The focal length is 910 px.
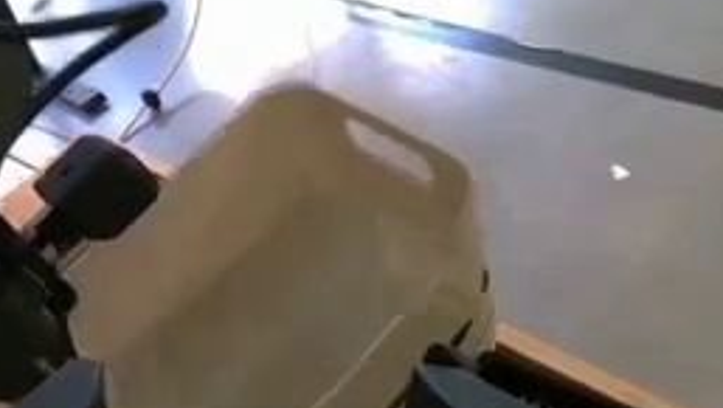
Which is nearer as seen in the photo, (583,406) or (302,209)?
(583,406)

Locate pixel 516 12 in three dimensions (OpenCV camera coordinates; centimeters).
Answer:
(38.2, -49.5, 253.3)

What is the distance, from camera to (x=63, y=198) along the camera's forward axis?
0.388 meters

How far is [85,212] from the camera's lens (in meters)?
0.396

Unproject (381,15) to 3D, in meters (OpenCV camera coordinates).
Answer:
(0.040, -0.525, 2.650)

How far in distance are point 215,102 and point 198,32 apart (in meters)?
0.417

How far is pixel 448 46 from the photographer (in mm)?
2482

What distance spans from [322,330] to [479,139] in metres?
1.630

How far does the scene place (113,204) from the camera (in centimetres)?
40.2

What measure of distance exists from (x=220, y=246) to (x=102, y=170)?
178mm

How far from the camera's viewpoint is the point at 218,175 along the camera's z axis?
546 mm

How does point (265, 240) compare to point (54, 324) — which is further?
point (265, 240)

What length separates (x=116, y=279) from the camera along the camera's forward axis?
1.653 feet

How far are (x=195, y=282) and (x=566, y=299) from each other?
1.314m

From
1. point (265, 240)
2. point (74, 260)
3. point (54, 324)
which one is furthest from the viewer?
point (265, 240)

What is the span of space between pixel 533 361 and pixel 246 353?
6.95 inches

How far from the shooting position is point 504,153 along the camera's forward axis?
2.120 m

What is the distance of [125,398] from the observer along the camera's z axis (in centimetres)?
52.2

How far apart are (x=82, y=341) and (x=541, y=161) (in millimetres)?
1677

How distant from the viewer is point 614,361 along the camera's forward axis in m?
1.663

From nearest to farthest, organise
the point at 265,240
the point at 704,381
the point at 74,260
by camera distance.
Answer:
the point at 74,260 → the point at 265,240 → the point at 704,381

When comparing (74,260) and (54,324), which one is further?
(74,260)

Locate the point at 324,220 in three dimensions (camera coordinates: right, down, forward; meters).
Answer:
(-0.026, 0.011, 0.594)
